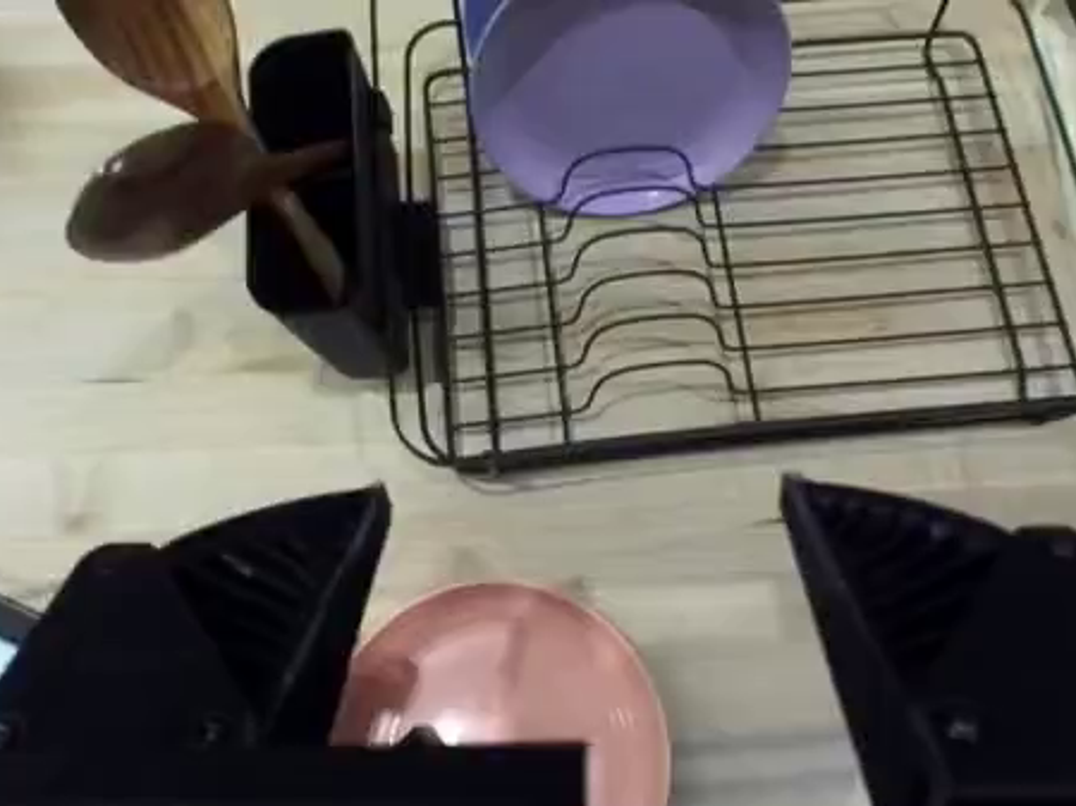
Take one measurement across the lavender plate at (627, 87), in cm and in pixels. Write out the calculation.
Real size ≈ 17.3 cm
Opposite edges: (472, 107), (778, 107)
Size in the image = 778 − 472 = 306 px
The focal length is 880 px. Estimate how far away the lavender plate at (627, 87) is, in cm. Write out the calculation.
Depth = focal length × real size ÷ size in the image = 880 × 17.3 ÷ 306 = 49.8 cm
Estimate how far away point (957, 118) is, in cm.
57.3
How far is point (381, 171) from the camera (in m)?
0.460
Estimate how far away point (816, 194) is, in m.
0.554
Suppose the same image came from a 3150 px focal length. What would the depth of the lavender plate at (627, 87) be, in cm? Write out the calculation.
Depth = focal length × real size ÷ size in the image = 3150 × 17.3 ÷ 306 = 178.1 cm
